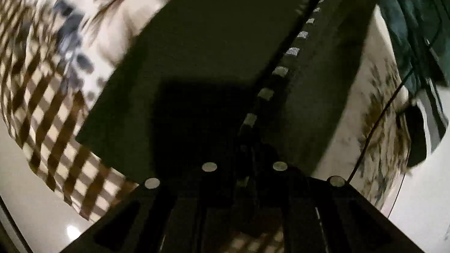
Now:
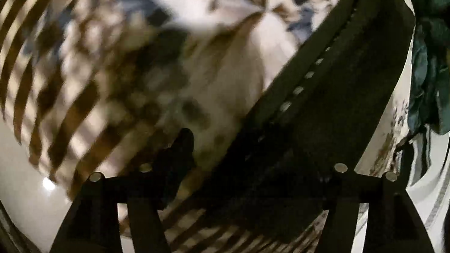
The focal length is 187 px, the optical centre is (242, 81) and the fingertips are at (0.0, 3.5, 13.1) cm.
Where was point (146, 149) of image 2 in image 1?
[58, 92]
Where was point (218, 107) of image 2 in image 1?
[97, 55]
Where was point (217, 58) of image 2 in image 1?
[98, 25]
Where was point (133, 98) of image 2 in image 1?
[54, 58]
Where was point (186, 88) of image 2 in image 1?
[80, 46]
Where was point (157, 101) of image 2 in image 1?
[64, 57]
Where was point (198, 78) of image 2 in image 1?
[86, 39]
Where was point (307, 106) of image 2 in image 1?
[176, 41]
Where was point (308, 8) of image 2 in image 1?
out of view
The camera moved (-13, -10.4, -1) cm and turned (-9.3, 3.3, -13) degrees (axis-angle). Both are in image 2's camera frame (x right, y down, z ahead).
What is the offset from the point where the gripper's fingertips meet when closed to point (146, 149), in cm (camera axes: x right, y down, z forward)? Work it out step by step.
Same point in image 1: (58, 92)
Lens distortion: too large to triangulate
Depth by eye: about 12.1 cm
Right of the camera: about -7.3 cm
Down from the camera: about 5.2 cm
Offset = (right, down, depth) - fingertips = (-7.3, 5.2, 12.1) - (0.0, 3.5, 13.1) = (-7.3, 1.7, -1.0) cm
Is that point where the fingertips would close? no
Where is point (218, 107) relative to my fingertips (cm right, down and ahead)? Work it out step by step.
Same point in image 1: (97, 55)
Lens distortion: too large to triangulate
Depth by eye: about 14.6 cm
Right of the camera = (x - centre x) * depth / focal length = (218 - 242) * 14.6 / 187 = -1.9 cm
Down from the camera = (y - centre y) * depth / focal length = (107 - 81) * 14.6 / 187 = 2.0 cm
Offset = (right, down, depth) - fingertips = (-1.9, 2.0, 14.6) - (0.0, 3.5, 13.1) = (-1.9, -1.5, 1.5) cm
Is that point where the fingertips would close? no
